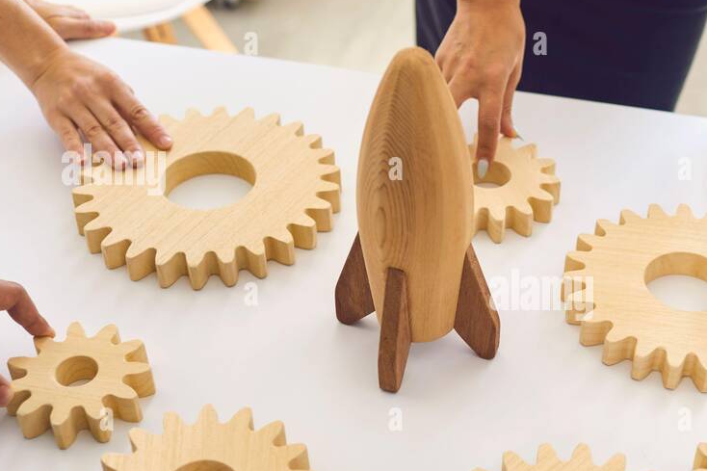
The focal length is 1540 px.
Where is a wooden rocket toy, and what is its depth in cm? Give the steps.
Location: (416, 222)
Edges: (396, 390), (408, 49)
Apparent size = √((408 - 396)² + (390 - 49)²) = 341 px
True size ≈ 23.3 cm
Depth = focal length × true size / apparent size = 1540 × 23.3 / 341 = 105.2 cm
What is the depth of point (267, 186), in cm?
121.6
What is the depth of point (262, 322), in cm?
114.9
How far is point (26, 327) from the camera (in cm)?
110.0
